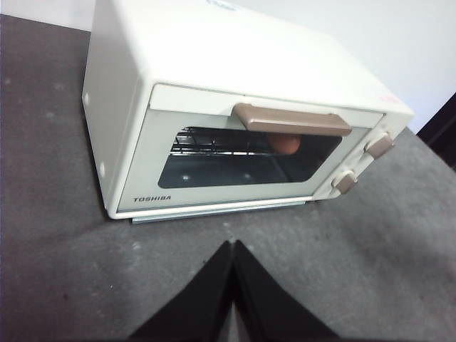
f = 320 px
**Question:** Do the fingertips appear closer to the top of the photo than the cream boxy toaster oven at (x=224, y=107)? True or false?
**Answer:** false

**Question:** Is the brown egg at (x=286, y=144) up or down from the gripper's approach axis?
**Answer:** down

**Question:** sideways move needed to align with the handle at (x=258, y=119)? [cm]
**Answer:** 2.1 centimeters right

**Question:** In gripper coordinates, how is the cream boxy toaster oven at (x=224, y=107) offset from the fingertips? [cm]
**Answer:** 0.9 centimeters left; 2.5 centimeters up; 17.5 centimeters forward

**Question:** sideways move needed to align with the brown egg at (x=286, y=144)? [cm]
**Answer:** 6.0 centimeters right

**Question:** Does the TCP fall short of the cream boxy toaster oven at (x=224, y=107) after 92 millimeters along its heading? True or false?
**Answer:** true

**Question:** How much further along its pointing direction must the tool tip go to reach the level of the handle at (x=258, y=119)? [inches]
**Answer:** 6.6 inches

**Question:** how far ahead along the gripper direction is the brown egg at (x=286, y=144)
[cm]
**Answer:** 25.7 centimeters

